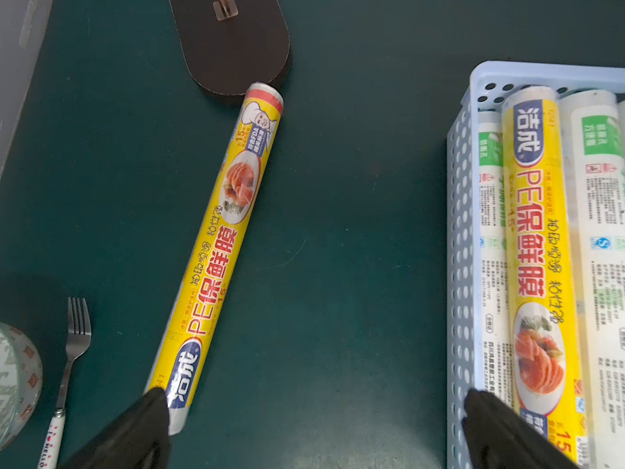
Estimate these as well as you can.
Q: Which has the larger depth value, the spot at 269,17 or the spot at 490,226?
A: spot at 269,17
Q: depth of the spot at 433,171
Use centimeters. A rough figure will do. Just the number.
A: 31
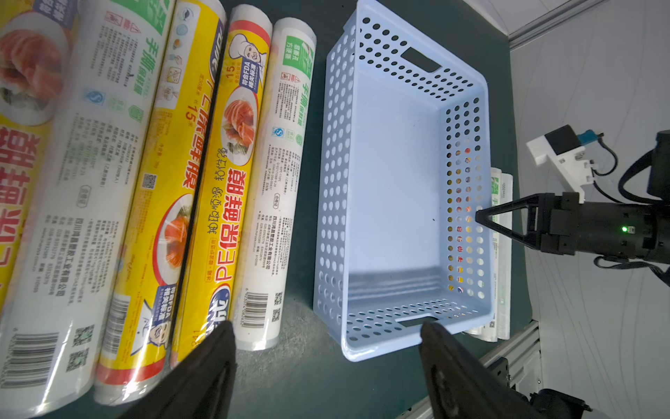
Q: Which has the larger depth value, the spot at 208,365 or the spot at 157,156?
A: spot at 157,156
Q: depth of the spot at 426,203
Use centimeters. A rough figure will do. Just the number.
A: 39
